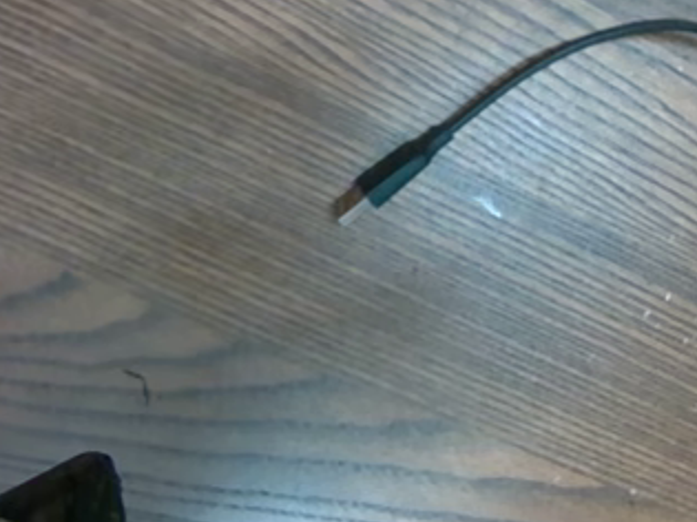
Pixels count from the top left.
The distance from the camera to the spot at (684, 211) is 261 millimeters.
The camera depth at the spot at (129, 414) is 274 millimeters.
Judging by eye, the spot at (651, 144) is 258 millimeters from the camera.
